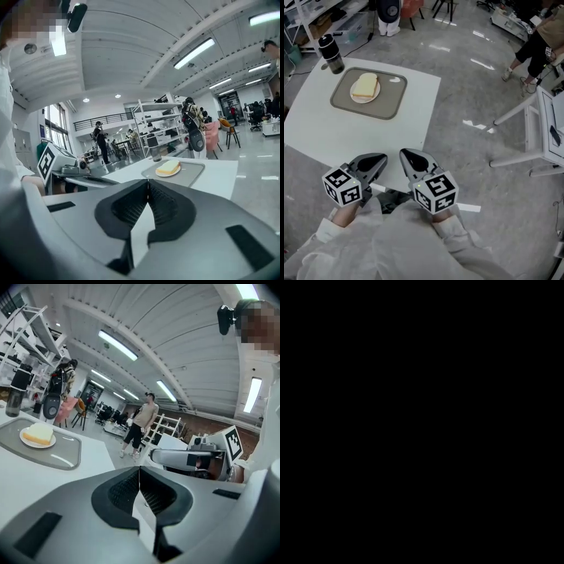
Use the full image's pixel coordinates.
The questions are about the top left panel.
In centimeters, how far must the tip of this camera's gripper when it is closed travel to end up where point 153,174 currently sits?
43.4

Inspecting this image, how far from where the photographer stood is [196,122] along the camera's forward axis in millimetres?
1421

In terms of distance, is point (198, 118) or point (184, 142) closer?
point (198, 118)

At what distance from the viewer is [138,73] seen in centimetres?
218.4

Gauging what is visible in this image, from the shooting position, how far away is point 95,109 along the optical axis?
7348 mm

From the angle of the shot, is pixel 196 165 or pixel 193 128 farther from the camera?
pixel 193 128

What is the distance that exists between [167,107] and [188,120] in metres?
1.86

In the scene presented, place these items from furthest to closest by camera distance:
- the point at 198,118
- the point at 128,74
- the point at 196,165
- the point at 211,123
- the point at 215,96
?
the point at 215,96 → the point at 128,74 → the point at 211,123 → the point at 198,118 → the point at 196,165

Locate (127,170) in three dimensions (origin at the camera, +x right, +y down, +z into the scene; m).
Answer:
(-0.111, 0.271, 0.707)

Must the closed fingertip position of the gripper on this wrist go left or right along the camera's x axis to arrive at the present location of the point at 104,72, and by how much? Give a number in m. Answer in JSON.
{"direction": "left", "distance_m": 1.013}

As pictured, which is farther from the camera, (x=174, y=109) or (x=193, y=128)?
(x=174, y=109)

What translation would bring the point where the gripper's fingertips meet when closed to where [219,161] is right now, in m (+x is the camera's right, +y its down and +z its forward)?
(0.427, 0.075, 0.224)

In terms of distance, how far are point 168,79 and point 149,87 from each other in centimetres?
85.8

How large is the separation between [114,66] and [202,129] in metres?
2.61

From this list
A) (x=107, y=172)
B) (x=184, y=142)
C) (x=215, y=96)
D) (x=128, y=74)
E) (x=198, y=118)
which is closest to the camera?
(x=198, y=118)

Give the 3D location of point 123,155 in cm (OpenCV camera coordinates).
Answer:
(-89.3, 85.5, 451.8)

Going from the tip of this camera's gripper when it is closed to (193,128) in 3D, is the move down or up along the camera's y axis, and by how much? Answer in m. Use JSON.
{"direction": "up", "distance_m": 0.283}

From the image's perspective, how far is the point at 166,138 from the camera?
2.53 meters

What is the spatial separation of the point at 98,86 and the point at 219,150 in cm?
405.3

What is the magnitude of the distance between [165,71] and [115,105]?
670.8 cm

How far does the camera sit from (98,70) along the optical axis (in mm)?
1633

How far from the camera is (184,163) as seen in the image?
1.594 feet

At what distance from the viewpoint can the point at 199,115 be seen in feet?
4.72

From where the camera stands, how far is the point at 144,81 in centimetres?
253.4

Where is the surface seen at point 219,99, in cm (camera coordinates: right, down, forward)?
(573.7, -302.6, 406.5)

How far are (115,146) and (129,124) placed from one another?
530.1 cm

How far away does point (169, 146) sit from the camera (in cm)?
269.5
